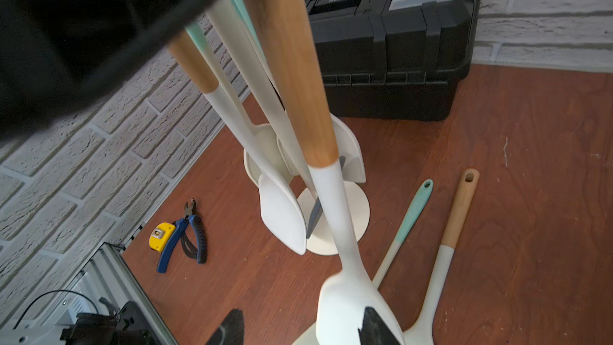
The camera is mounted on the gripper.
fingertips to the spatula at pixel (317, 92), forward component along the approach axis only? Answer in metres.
0.038 metres
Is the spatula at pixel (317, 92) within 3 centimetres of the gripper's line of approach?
No
